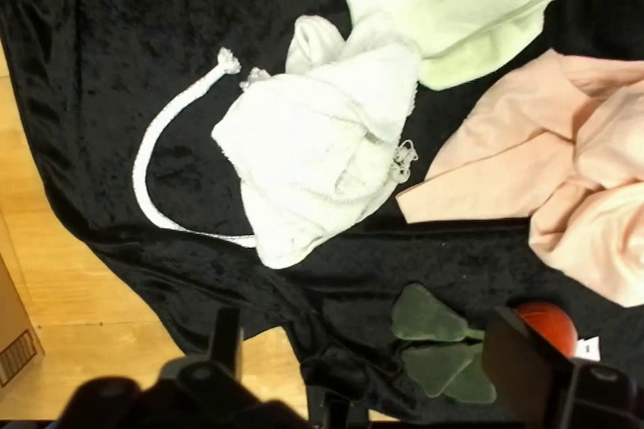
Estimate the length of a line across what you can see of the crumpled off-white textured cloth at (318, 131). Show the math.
Physical size ≈ 22.4 cm
Opposite edges: (243, 205), (413, 40)
Size in the image = √((413 − 243)² + (205 − 40)²) = 237 px
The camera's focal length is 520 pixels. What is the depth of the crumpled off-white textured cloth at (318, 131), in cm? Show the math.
Distance from the camera = focal length × physical size / size in the image = 520 × 22.4 / 237 = 49.1 cm
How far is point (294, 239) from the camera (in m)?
0.559
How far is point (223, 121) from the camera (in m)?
0.499
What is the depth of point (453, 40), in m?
0.455
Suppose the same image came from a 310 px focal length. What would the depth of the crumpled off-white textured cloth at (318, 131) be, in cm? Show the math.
Distance from the camera = focal length × physical size / size in the image = 310 × 22.4 / 237 = 29.3 cm
